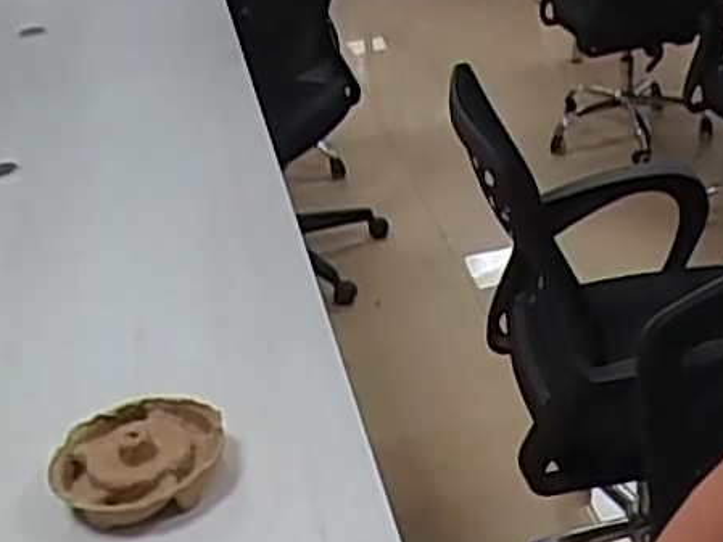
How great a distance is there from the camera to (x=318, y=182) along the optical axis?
2749 mm

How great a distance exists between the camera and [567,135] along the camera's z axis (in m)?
2.848

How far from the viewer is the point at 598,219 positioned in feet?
5.170

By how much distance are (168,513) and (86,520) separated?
0.236 feet

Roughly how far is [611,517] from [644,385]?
0.947 m

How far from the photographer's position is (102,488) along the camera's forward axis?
3.265ft

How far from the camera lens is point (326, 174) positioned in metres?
2.752

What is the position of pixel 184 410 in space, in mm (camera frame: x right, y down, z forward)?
(-175, 144, 1064)

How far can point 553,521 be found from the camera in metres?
1.842

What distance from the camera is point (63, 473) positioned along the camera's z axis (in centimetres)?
101.8

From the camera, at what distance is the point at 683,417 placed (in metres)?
0.893

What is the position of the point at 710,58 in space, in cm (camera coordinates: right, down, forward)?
(82.1, -50.2, 227.1)

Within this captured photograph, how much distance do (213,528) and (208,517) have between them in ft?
0.052

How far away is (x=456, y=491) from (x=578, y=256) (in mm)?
560

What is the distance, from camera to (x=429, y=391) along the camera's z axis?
205.7 centimetres

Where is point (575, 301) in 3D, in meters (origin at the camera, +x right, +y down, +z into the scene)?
(0.336, 0.048, 1.533)
